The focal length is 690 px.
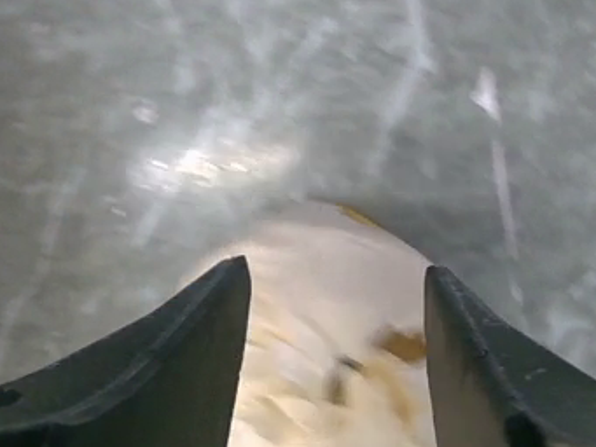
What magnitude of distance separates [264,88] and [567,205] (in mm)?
171

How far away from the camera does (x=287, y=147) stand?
357mm

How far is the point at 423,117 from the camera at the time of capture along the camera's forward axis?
353 millimetres

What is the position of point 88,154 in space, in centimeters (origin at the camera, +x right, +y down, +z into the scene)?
(-10.7, -3.6, 36.1)

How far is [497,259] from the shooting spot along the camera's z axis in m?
0.357

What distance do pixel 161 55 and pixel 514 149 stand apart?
7.49 inches

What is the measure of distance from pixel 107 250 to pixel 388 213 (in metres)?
0.147

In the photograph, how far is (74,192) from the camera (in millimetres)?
363

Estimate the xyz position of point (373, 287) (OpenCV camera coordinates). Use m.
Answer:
(0.026, 0.021, 0.231)

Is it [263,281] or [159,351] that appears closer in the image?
[159,351]

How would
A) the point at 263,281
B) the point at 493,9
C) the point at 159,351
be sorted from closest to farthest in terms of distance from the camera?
the point at 159,351, the point at 263,281, the point at 493,9

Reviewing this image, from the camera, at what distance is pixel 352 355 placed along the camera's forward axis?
225mm

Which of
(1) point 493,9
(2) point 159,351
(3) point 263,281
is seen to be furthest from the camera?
(1) point 493,9

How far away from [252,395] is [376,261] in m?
0.062

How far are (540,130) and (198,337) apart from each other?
0.290 metres

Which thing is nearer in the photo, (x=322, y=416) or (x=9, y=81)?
(x=322, y=416)

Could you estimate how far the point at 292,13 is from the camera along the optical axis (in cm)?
35.1

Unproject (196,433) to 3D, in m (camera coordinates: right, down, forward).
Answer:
(-0.015, 0.032, 0.108)

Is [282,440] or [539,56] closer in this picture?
[282,440]

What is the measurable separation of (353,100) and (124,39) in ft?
0.398

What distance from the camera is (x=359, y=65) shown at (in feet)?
1.155

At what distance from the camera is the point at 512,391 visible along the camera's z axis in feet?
0.260

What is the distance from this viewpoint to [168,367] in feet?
0.306
